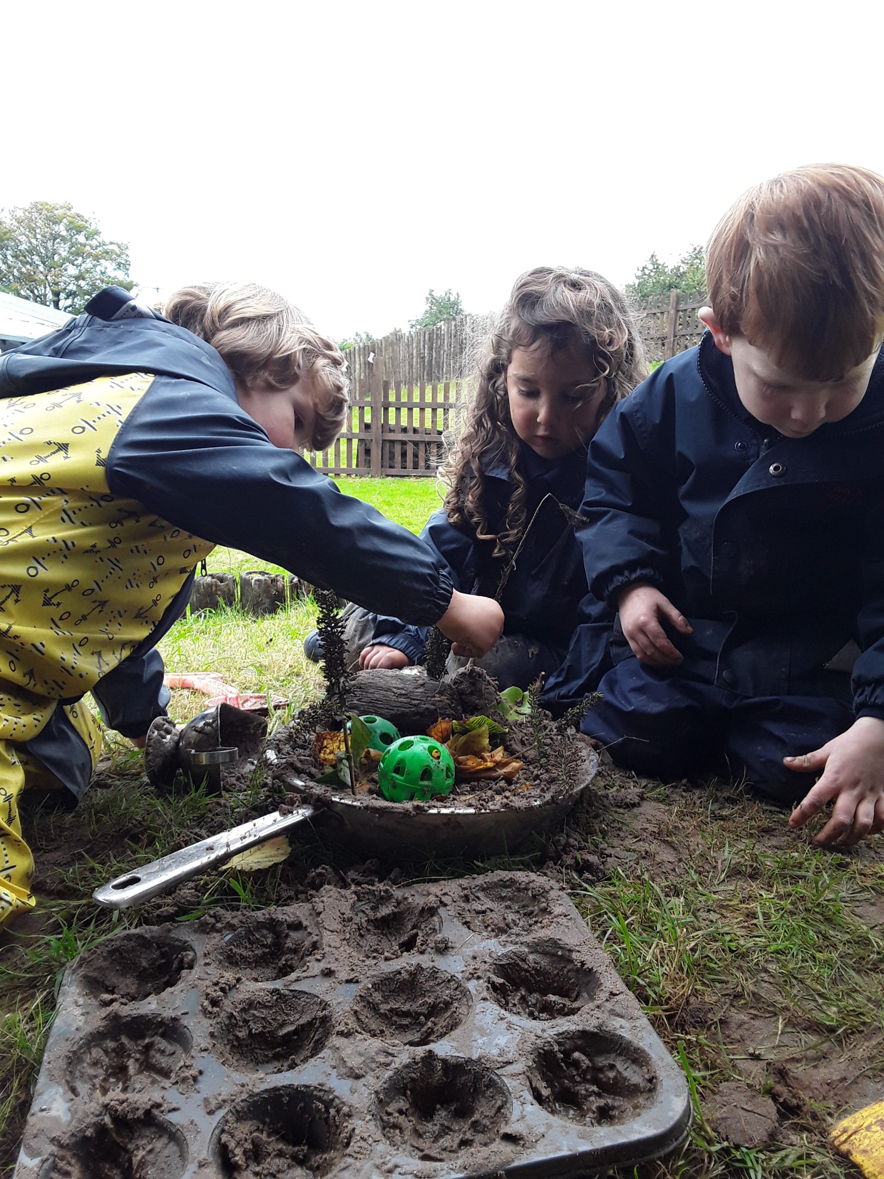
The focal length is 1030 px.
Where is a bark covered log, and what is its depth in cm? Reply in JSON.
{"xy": [402, 698], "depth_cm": 97.9}
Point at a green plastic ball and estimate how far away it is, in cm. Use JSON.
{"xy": [415, 770], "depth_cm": 84.3}
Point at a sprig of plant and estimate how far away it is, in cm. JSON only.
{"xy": [335, 664], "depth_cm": 91.2}
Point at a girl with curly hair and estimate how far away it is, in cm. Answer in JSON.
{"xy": [526, 468], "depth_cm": 128.1}
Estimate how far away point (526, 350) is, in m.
1.201
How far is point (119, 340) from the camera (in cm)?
92.0
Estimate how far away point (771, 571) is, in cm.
100.4
